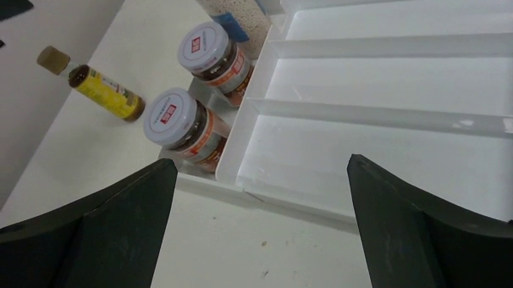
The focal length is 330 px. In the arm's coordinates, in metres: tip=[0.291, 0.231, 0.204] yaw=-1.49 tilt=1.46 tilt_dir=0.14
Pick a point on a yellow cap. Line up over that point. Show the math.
Yellow cap: pixel (52, 58)
Spot straight below the gripper: (365, 245)
Offset right in the image ≈ -0.315 m
Offset up in the image ≈ 0.226 m
Image right, in the arm's axes = (cos(yaw), sin(yaw)) = (cos(-1.49), sin(-1.49)) = (0.081, -0.997)
Image up, in the arm's axes = (-sin(yaw), cos(yaw)) = (0.997, 0.081)
Move = offset right · image right + offset up · image up = -0.315 · (0.081, -0.997) + 0.226 · (0.997, 0.081) = (0.200, 0.332) m
New position = tip + move = (0.291, 0.231) + (0.200, 0.332) = (0.491, 0.563) m
Distance to move = √(0.200² + 0.332²) = 0.388 m
Lined up already (within 0.02 m)? 0.388 ≥ 0.02, so no
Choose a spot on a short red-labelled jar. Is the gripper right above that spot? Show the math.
Short red-labelled jar: pixel (179, 124)
Spot straight below the gripper: (365, 245)
Offset right in the image ≈ -0.137 m
Offset up in the image ≈ 0.108 m
Image right, in the arm's axes = (cos(yaw), sin(yaw)) = (cos(-1.49), sin(-1.49)) = (0.081, -0.997)
Image up, in the arm's axes = (-sin(yaw), cos(yaw)) = (0.997, 0.081)
Move = offset right · image right + offset up · image up = -0.137 · (0.081, -0.997) + 0.108 · (0.997, 0.081) = (0.097, 0.145) m
New position = tip + move = (0.291, 0.231) + (0.097, 0.145) = (0.388, 0.376) m
Distance to move = √(0.097² + 0.145²) = 0.174 m
Lined up (within 0.02 m)? 0.174 ≥ 0.02, so no
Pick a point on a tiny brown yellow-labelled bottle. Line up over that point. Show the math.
Tiny brown yellow-labelled bottle: pixel (91, 83)
Spot straight below the gripper: (365, 245)
Offset right in the image ≈ -0.313 m
Offset up in the image ≈ 0.226 m
Image right, in the arm's axes = (cos(yaw), sin(yaw)) = (cos(-1.49), sin(-1.49)) = (0.081, -0.997)
Image up, in the arm's axes = (-sin(yaw), cos(yaw)) = (0.997, 0.081)
Move = offset right · image right + offset up · image up = -0.313 · (0.081, -0.997) + 0.226 · (0.997, 0.081) = (0.200, 0.330) m
New position = tip + move = (0.291, 0.231) + (0.200, 0.330) = (0.491, 0.561) m
Distance to move = √(0.200² + 0.330²) = 0.386 m
Lined up already (within 0.02 m)? 0.386 ≥ 0.02, so no
